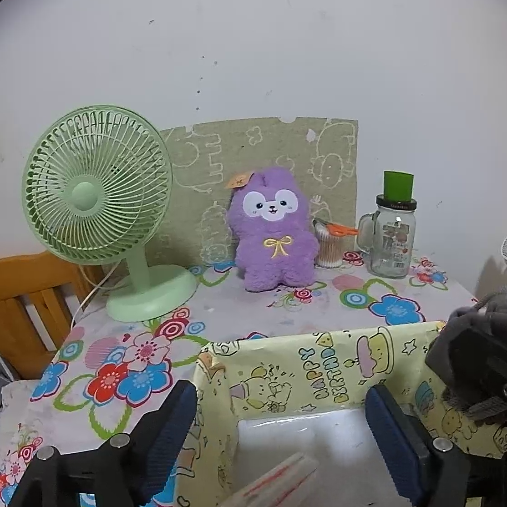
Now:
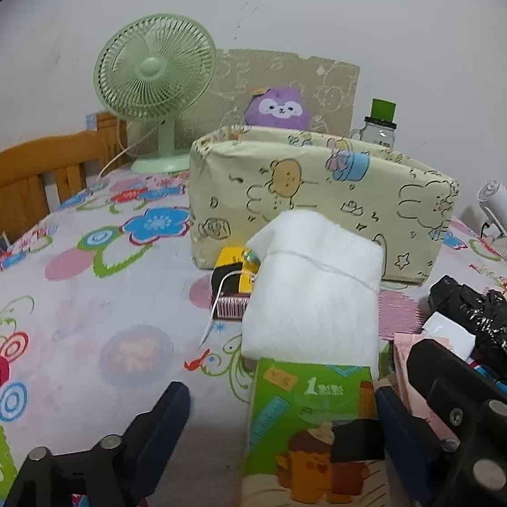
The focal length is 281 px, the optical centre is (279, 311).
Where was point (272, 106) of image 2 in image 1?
[259, 203]
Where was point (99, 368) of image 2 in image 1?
out of view
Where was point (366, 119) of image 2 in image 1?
[378, 201]
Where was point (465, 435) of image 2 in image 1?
on the gripper
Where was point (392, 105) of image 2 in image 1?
[410, 177]
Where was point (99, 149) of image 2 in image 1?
[68, 272]
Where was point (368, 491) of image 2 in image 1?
moved
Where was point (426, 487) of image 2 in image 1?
on the gripper
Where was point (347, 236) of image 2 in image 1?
out of view
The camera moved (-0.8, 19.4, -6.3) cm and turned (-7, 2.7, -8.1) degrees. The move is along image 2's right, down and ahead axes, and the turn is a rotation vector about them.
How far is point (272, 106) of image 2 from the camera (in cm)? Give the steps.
Match in image 1: (259, 203)
Lens distortion: too large to triangulate
Depth ≈ 46.4 cm
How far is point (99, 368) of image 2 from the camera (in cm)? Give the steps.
Match in image 1: out of view, so can't triangulate
Depth ≈ 13.2 cm
